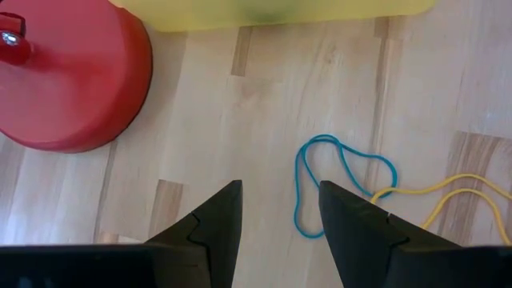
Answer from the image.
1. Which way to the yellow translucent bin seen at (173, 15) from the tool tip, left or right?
left
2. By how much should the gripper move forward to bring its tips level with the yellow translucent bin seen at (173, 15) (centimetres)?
11.8 centimeters
